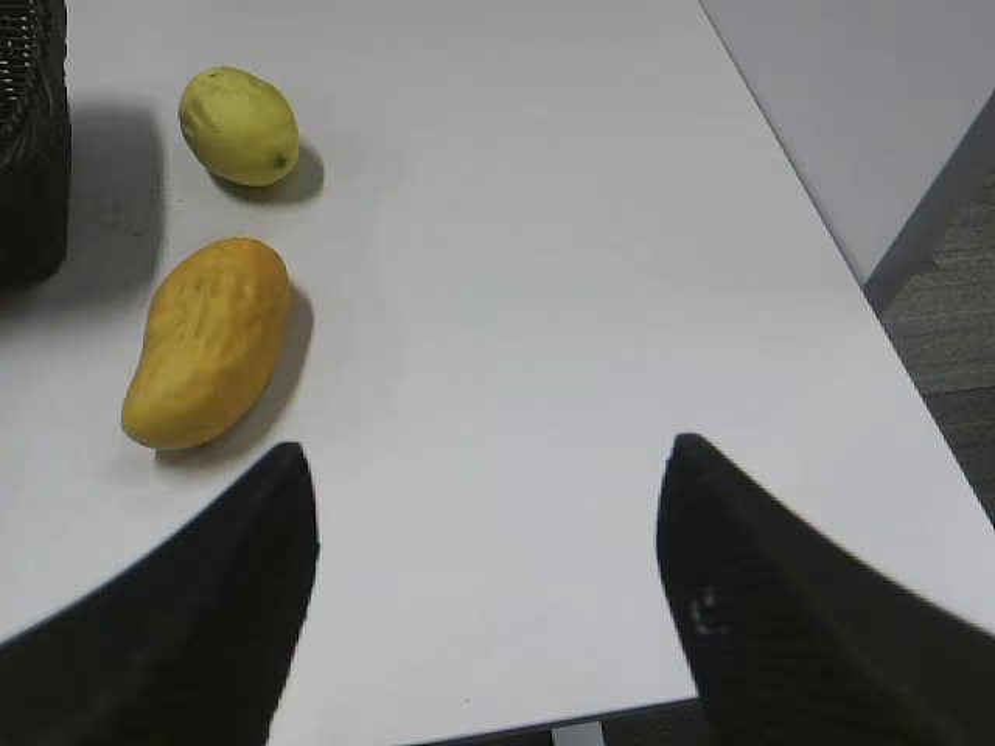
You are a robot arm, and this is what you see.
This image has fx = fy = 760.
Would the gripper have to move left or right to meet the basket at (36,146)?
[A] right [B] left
[B] left
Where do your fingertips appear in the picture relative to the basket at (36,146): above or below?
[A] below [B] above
[A] below
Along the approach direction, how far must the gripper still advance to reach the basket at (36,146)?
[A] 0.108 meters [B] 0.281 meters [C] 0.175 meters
[B] 0.281 meters
